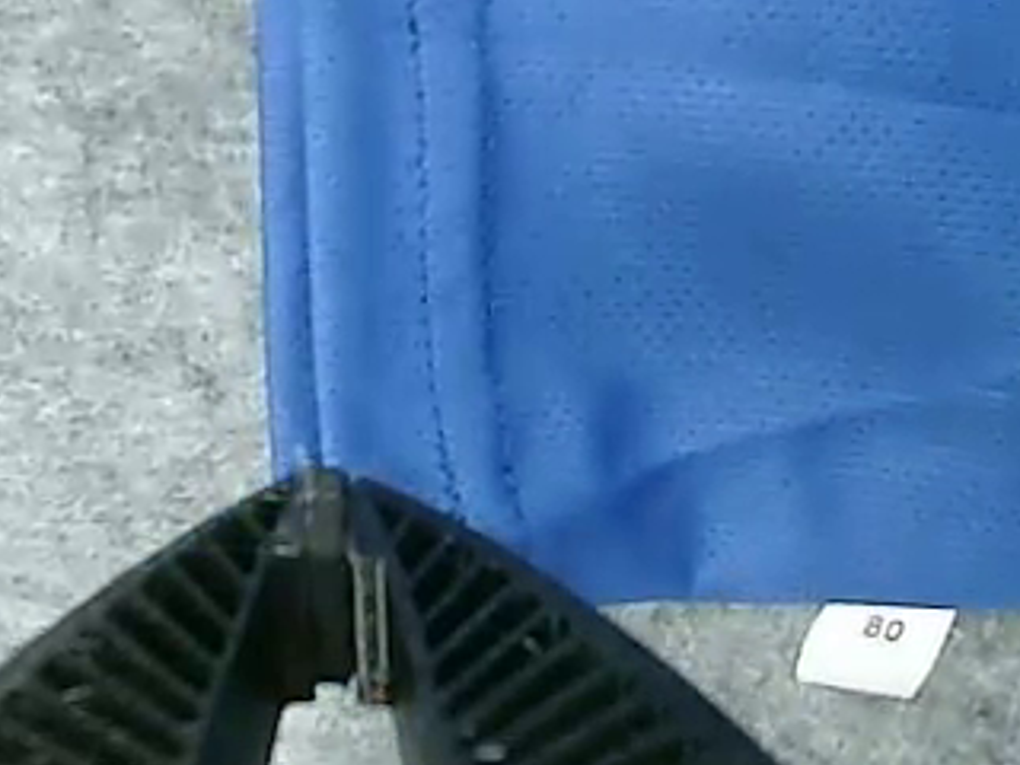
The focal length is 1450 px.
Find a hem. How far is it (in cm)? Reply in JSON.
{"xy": [377, 151], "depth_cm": 14.3}
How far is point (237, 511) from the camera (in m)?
0.12
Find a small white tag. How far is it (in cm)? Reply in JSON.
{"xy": [881, 645], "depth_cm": 16.5}
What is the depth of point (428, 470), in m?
0.15
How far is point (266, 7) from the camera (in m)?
0.14
